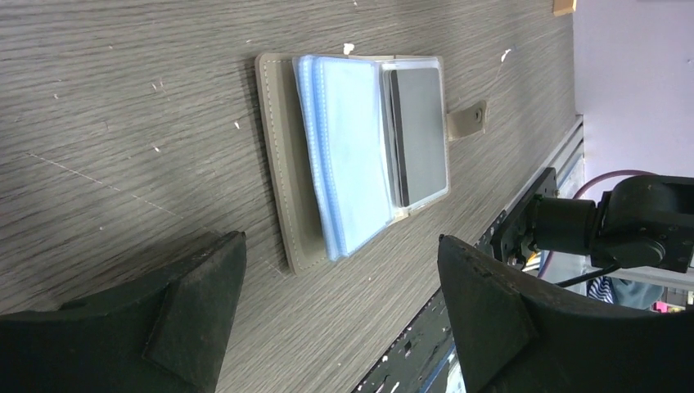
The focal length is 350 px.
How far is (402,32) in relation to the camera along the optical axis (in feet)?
0.753

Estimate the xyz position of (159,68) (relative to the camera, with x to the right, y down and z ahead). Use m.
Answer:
(-0.068, -0.048, 0.128)

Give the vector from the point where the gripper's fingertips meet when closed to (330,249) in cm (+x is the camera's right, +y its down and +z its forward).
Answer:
(-0.6, 0.6, 2.1)

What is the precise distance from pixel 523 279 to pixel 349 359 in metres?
0.151

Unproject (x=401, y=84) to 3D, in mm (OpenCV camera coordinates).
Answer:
(33, -69, 215)

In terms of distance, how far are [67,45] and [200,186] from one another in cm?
6.1

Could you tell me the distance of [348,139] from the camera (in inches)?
6.91

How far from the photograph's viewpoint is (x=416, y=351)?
26.8 centimetres

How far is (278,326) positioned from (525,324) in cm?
12.7

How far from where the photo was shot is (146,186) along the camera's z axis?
0.128 meters

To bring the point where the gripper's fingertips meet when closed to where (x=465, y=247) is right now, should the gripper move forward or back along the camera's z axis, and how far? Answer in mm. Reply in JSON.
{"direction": "back", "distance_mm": 28}

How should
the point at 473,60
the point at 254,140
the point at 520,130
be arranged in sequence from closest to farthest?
the point at 254,140, the point at 473,60, the point at 520,130

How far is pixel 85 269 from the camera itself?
116mm

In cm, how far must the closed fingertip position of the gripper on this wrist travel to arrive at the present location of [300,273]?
3.9

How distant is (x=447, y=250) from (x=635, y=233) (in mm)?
295

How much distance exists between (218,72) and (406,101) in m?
0.117

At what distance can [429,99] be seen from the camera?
23.6cm

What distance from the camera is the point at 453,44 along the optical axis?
0.911ft

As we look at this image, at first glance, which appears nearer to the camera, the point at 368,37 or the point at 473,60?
the point at 368,37

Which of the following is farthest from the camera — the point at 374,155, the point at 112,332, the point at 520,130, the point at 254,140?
the point at 520,130

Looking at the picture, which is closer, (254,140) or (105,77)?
(105,77)

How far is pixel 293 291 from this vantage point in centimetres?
18.0

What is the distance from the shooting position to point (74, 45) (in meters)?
0.110

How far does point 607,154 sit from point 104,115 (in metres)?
0.735

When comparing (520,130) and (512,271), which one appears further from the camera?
(520,130)

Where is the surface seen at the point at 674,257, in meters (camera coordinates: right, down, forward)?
(0.291, 0.052, 0.310)

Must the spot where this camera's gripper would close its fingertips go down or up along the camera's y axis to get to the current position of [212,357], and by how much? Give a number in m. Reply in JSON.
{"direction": "down", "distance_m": 0.033}
